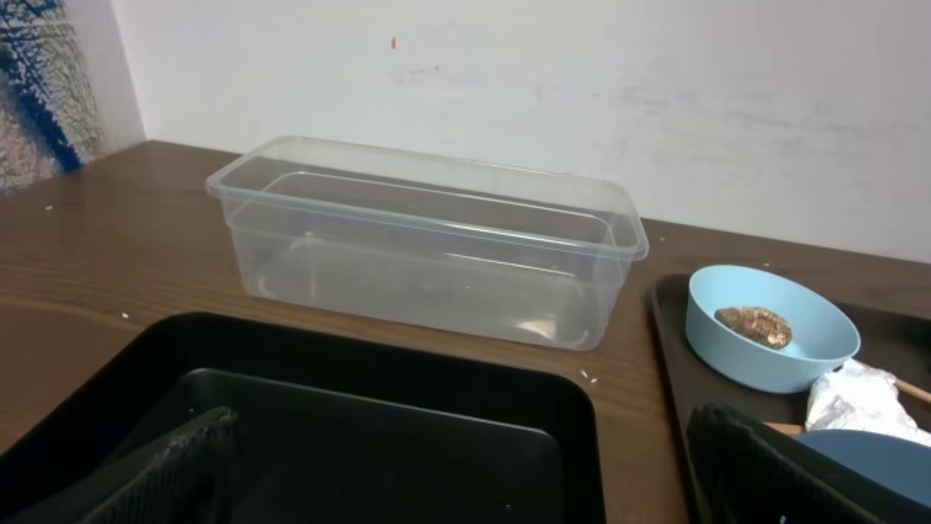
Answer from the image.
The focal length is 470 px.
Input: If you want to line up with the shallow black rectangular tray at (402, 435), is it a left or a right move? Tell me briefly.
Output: Going by the photo, left.
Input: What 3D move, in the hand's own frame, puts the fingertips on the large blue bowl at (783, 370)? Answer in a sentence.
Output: Measured from the fingertips in the tool frame, the large blue bowl at (783, 370) lies 215 mm to the right, 134 mm down and 185 mm forward.
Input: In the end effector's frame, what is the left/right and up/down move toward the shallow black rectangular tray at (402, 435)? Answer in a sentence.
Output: Move the gripper 40 mm to the left and 146 mm down.
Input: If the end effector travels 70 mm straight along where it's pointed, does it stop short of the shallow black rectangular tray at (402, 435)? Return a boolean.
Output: true
